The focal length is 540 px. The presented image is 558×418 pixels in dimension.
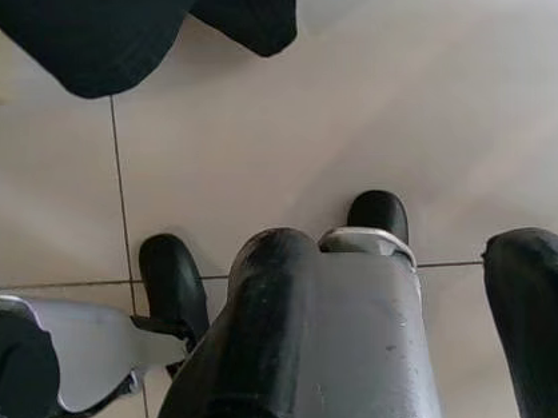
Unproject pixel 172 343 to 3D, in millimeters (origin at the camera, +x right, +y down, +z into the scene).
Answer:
(-117, 150, 615)

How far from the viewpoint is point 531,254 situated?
81mm

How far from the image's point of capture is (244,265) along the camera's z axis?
88 mm

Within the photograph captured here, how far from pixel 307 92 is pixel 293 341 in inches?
22.81

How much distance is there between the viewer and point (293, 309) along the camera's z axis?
0.074 meters

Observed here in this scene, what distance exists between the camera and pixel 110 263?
2.347 feet

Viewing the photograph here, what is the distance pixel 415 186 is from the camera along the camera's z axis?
2.018 feet

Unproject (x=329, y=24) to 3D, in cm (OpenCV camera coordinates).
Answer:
(5.7, -20.9, 61.0)

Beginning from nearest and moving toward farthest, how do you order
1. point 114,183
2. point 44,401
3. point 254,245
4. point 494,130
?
point 254,245 → point 44,401 → point 494,130 → point 114,183

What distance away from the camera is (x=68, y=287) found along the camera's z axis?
28.93 inches

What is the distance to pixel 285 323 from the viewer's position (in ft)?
0.231

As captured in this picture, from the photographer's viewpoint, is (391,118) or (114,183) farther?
(114,183)

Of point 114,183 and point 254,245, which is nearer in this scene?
point 254,245

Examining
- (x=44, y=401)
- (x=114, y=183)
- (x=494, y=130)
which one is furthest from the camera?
(x=114, y=183)

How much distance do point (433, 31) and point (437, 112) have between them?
0.090 m

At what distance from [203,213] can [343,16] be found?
0.285 m

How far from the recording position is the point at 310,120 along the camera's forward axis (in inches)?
24.84

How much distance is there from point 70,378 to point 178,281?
0.250 m

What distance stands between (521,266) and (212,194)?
598mm

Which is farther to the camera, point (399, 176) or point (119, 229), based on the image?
point (119, 229)

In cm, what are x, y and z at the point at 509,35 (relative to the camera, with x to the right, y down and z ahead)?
(25.3, -19.1, 57.5)

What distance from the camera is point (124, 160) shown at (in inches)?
27.18

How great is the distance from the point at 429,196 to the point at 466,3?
0.714 ft
